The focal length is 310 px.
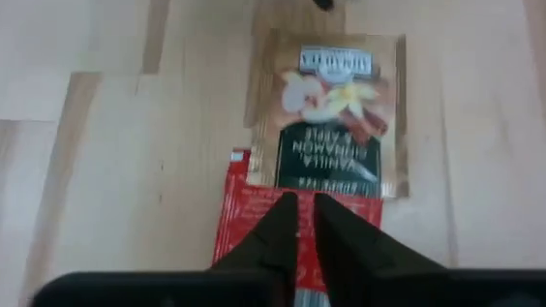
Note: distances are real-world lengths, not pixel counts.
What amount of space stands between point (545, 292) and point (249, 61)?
13.6 centimetres

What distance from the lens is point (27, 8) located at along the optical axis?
16.4cm

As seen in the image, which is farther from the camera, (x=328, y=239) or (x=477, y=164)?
(x=477, y=164)

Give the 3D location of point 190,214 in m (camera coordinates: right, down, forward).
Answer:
(-0.035, 0.026, 0.133)

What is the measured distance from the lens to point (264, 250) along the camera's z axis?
0.217 ft

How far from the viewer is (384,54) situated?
148mm

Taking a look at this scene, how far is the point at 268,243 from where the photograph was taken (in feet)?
0.23

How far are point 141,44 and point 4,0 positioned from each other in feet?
0.27

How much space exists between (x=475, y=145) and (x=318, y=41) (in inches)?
3.36

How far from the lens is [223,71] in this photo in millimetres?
149

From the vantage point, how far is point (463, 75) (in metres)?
0.14

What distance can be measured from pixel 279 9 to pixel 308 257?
0.388 ft

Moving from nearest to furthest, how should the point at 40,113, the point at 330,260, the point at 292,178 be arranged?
the point at 330,260 < the point at 292,178 < the point at 40,113

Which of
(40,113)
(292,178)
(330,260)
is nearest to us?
(330,260)

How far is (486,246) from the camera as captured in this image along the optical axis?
0.12m

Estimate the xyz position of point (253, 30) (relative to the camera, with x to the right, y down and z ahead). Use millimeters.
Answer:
(-10, -61, 154)

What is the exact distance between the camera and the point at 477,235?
12.6 cm

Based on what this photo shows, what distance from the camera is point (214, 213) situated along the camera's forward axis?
13.3 centimetres

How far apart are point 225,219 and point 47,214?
0.08 meters

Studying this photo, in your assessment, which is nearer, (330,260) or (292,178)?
(330,260)

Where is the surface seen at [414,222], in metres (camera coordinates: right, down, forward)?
(0.058, 0.028, 0.129)

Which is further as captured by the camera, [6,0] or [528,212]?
[6,0]

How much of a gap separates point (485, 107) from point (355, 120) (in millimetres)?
60
